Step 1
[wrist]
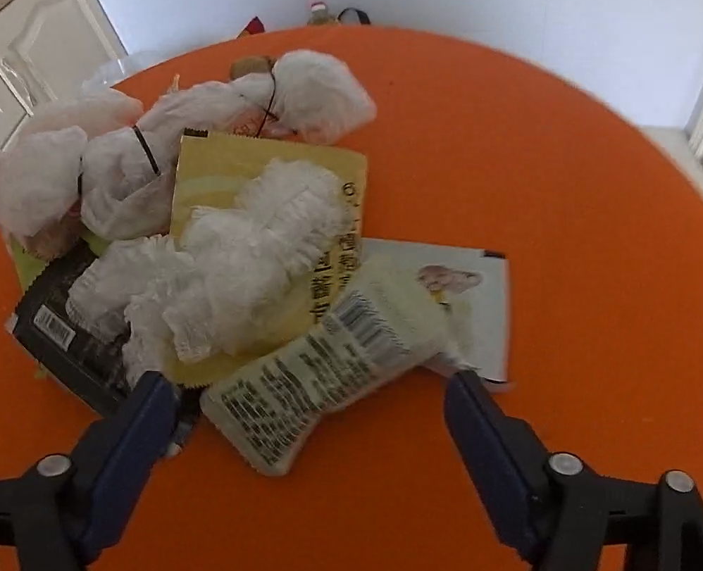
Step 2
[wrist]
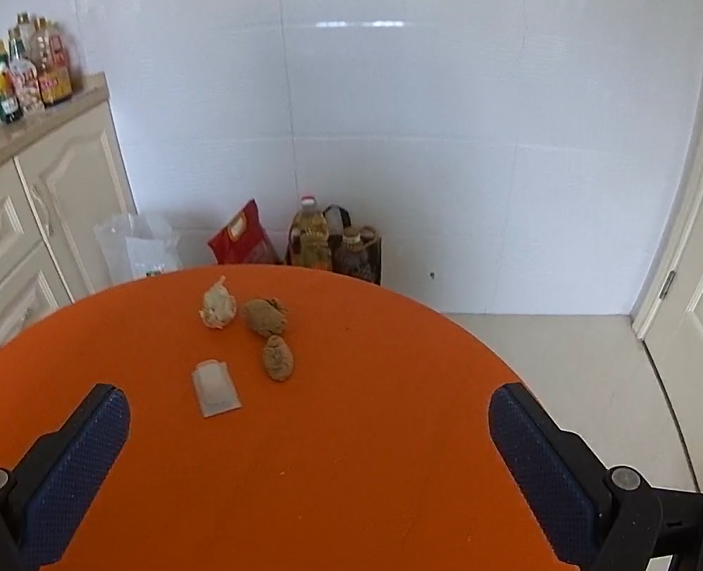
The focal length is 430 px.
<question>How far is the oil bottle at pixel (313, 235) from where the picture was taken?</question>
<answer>118.1 cm.</answer>
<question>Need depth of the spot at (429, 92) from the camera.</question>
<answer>101.5 cm.</answer>
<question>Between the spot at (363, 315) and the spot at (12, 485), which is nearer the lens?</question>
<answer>The spot at (12, 485).</answer>
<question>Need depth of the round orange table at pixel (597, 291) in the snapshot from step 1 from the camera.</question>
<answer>15.8 cm.</answer>
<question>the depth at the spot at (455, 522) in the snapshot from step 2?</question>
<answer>25.0 cm.</answer>
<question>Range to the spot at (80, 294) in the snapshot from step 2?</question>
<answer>101.5 cm.</answer>
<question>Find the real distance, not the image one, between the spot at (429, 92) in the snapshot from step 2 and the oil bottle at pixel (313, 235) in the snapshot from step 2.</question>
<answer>49.4 cm.</answer>
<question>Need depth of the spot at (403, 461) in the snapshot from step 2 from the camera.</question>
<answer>28.8 cm.</answer>
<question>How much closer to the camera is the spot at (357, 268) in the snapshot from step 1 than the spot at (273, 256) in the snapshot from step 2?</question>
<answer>115.0 cm.</answer>
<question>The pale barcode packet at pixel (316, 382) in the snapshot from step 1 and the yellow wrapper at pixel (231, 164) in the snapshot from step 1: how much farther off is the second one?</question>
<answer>2.8 cm.</answer>
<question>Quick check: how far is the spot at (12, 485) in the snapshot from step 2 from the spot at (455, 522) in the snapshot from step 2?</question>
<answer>26.1 cm.</answer>
